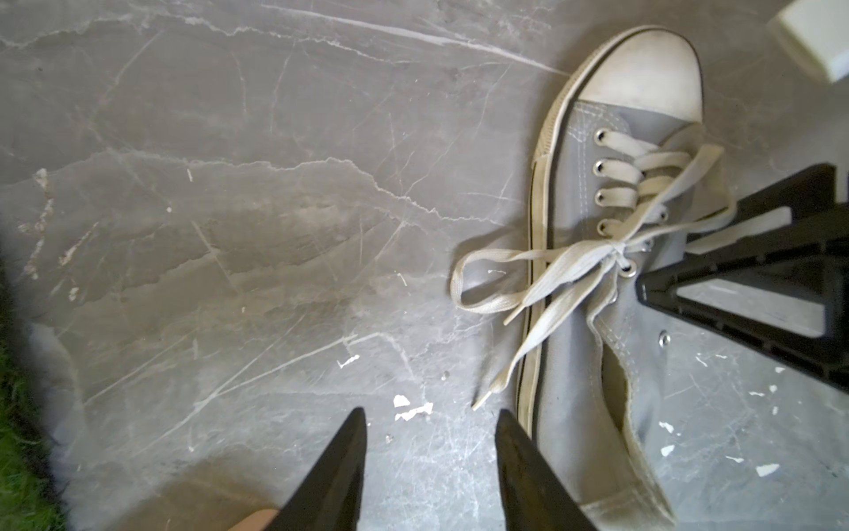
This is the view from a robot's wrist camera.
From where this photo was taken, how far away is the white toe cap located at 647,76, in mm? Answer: Somewhere near 187 mm.
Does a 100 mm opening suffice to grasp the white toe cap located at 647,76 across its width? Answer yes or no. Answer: Yes
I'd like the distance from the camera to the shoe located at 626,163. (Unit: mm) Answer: The camera is 184 mm from the shoe located at 626,163.
